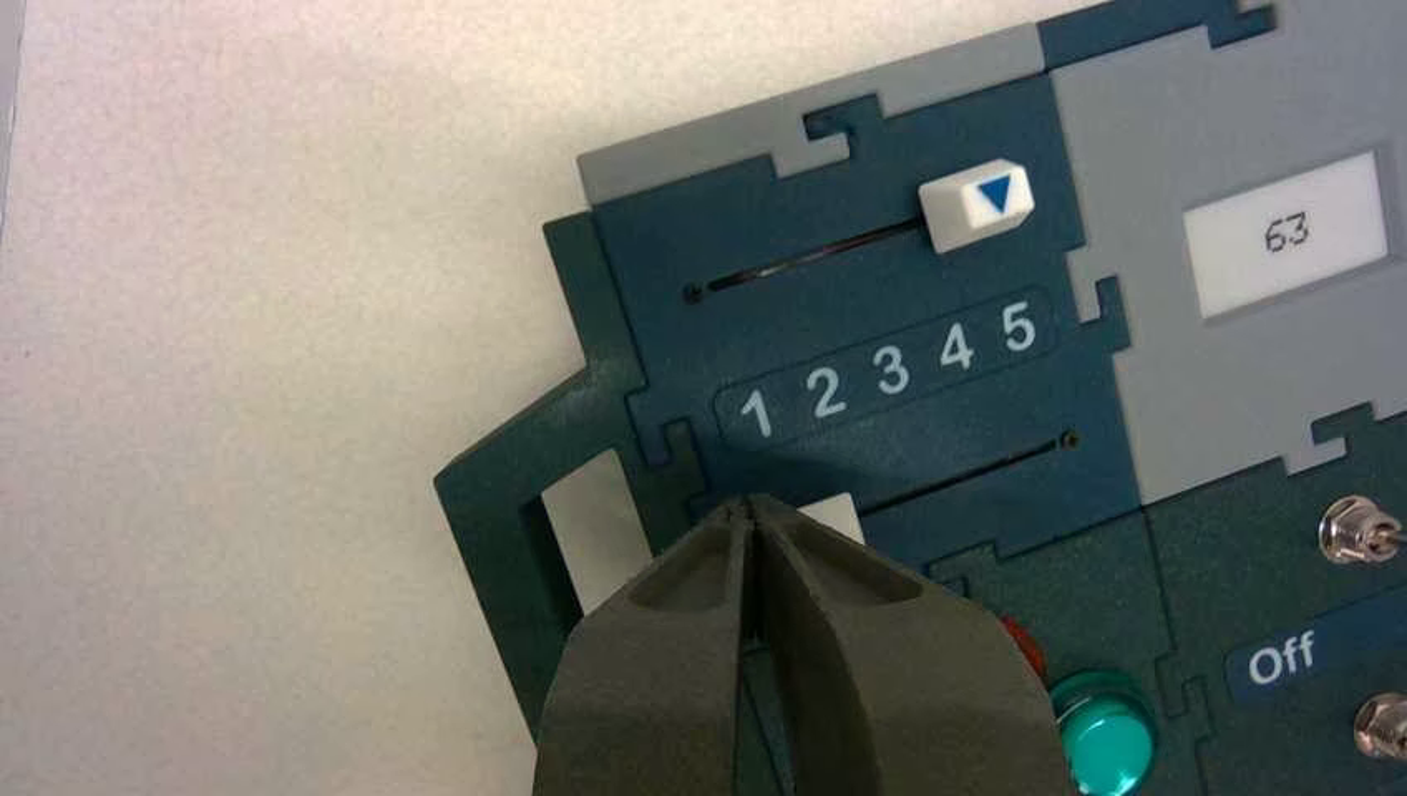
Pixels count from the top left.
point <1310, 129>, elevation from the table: 8.7 cm.
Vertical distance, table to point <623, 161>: 8.8 cm.
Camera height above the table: 23.5 cm.
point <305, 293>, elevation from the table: 0.0 cm.
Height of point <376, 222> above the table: 0.0 cm.
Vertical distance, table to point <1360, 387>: 8.7 cm.
